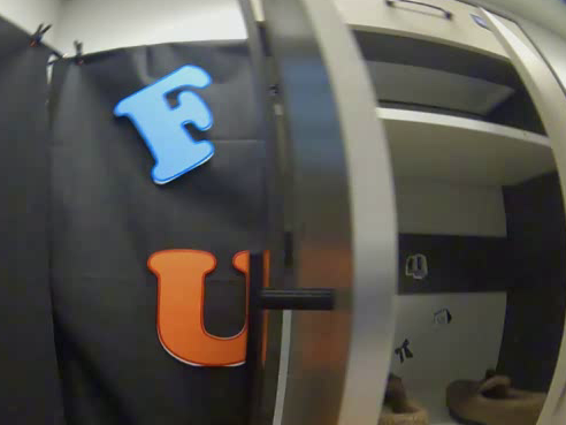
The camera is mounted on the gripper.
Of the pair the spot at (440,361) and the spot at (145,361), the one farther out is the spot at (145,361).
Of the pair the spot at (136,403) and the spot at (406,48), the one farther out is the spot at (136,403).
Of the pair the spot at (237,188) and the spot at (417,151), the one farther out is the spot at (237,188).
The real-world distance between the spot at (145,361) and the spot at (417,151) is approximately 0.741 meters.
